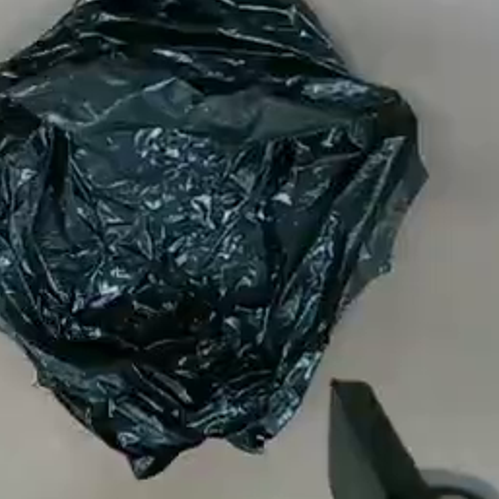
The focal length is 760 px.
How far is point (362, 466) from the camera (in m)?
0.12
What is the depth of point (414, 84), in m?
0.59
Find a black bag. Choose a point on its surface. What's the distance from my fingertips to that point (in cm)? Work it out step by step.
Where the fingertips would meet: pixel (113, 393), depth ≈ 15.6 cm
Black bag: pixel (173, 187), depth ≈ 59.9 cm
Ahead = object depth - fingertip depth = 59.9 - 15.6 = 44.3 cm
Right of the fingertips ≈ 2.5 cm
Down from the fingertips ≈ -2.0 cm
Total distance = √(ahead² + right² + down²) = √(44.3² + 2.5² + (-2.0)²) = 44.4 cm
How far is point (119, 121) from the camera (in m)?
0.47
